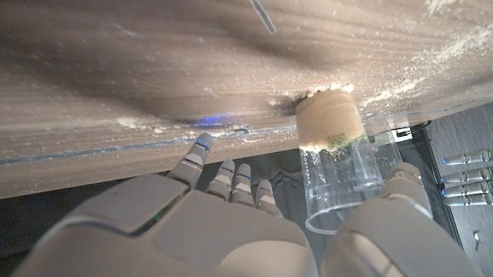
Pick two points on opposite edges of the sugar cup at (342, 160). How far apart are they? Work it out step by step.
True span ≈ 6.8 cm
Edges: (302, 164), (375, 158)
Span in the image = √((375 - 302)² + (164 - 158)²) = 73 px
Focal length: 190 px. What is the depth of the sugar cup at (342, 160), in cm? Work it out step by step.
Depth = focal length · true span / span in the image = 190 · 6.8 / 73 = 17.7 cm
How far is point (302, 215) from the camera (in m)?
0.60
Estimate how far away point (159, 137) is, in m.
0.21
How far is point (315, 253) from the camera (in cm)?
60.6
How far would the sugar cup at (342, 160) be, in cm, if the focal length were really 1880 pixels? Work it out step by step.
Depth = focal length · true span / span in the image = 1880 · 6.8 / 73 = 175.1 cm
